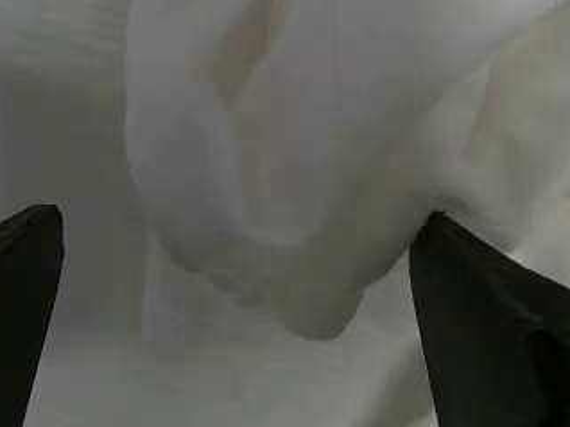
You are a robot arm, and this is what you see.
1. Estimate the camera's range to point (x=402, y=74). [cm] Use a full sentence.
From the look of it, point (x=402, y=74) is 12.8 cm from the camera.
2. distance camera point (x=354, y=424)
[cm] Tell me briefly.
The depth at point (x=354, y=424) is 22.8 cm.
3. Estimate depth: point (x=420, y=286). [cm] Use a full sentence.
From the viewpoint of this photo, point (x=420, y=286) is 13.9 cm away.
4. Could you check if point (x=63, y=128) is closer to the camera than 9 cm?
no
